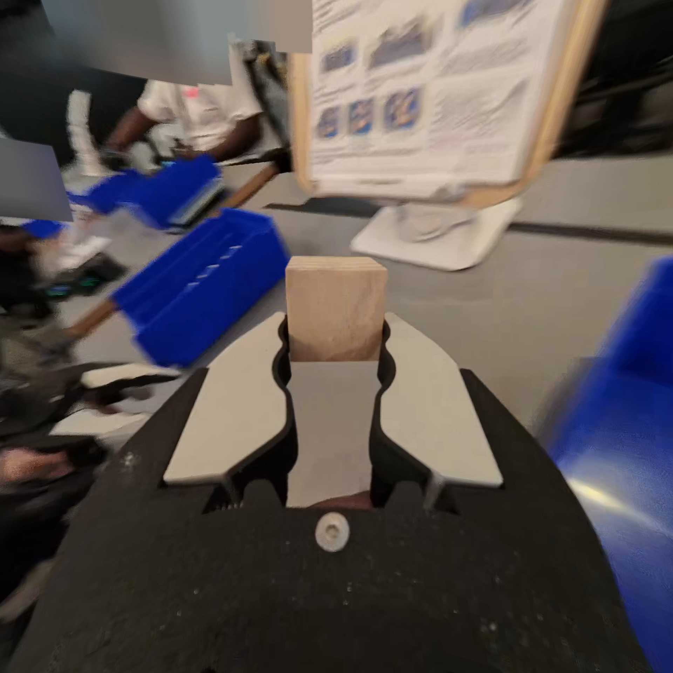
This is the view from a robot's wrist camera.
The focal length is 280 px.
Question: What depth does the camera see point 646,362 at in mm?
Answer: The depth is 242 millimetres.

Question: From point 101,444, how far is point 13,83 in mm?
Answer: Around 3973 millimetres.

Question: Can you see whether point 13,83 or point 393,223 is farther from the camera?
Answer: Point 13,83 is the farther one.

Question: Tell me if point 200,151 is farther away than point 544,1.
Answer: yes

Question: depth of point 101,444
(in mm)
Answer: Around 310 millimetres.

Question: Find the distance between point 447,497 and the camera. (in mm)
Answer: That's 61 millimetres.

